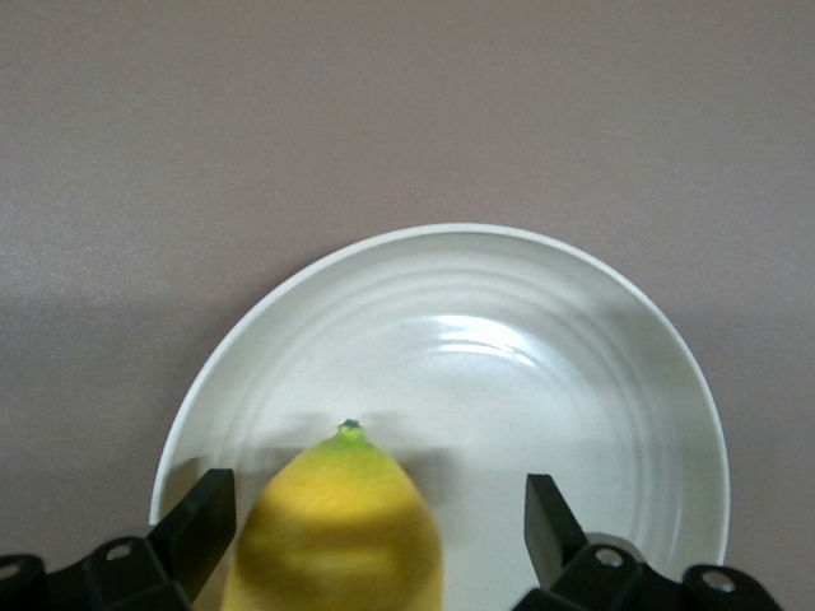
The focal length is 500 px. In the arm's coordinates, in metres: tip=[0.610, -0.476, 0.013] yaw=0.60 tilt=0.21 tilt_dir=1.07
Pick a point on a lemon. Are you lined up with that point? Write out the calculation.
Lemon: at (340, 530)
Where the gripper would land: (380, 497)
Offset right in the picture ≈ -0.014 m
Offset up in the picture ≈ 0.006 m (measured in the arm's xy plane; from this camera angle, the point appears below the landing spot)
Picture right, in the arm's axes = (cos(yaw), sin(yaw)) = (cos(0.60), sin(0.60)) = (0.825, 0.565)
Picture up, in the arm's axes = (-sin(yaw), cos(yaw)) = (-0.565, 0.825)
Move = offset right × picture right + offset up × picture up = -0.014 × (0.825, 0.565) + 0.006 × (-0.565, 0.825) = (-0.015, -0.003) m
Goal = tip + move = (0.610, -0.476) + (-0.015, -0.003) = (0.595, -0.479) m
Distance to move = √((-0.015)² + (-0.003)²) = 0.015 m
Lined up (within 0.02 m)? 0.015 < 0.02, so yes
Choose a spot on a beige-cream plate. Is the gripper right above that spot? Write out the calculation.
Beige-cream plate: at (573, 382)
Where the gripper would land: (380, 497)
Offset right in the picture ≈ 0.073 m
Offset up in the picture ≈ 0.035 m
Picture right, in the arm's axes = (cos(yaw), sin(yaw)) = (cos(0.60), sin(0.60)) = (0.825, 0.565)
Picture up, in the arm's axes = (-sin(yaw), cos(yaw)) = (-0.565, 0.825)
Move = offset right × picture right + offset up × picture up = 0.073 × (0.825, 0.565) + 0.035 × (-0.565, 0.825) = (0.040, 0.070) m
Goal = tip + move = (0.610, -0.476) + (0.040, 0.070) = (0.650, -0.406) m
Distance to move = √(0.040² + 0.070²) = 0.081 m
Lined up (within 0.02 m)? 0.081 ≥ 0.02, so no
